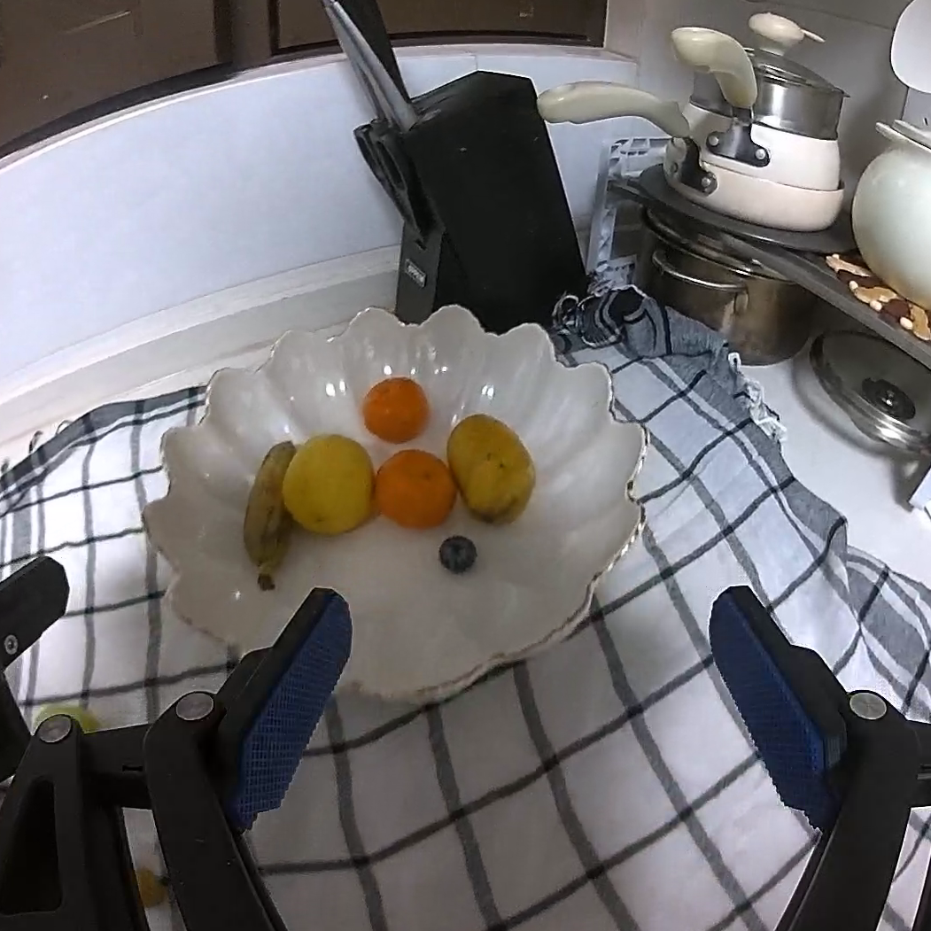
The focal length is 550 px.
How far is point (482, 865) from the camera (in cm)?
19.3
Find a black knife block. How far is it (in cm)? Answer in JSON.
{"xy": [469, 176], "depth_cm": 36.3}
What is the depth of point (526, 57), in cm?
42.3
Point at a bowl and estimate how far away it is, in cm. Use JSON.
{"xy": [430, 629], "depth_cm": 27.6}
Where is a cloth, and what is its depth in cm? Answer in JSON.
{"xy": [583, 817], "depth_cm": 21.3}
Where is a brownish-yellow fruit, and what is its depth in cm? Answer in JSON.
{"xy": [494, 472], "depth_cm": 31.8}
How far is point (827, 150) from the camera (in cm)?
36.7
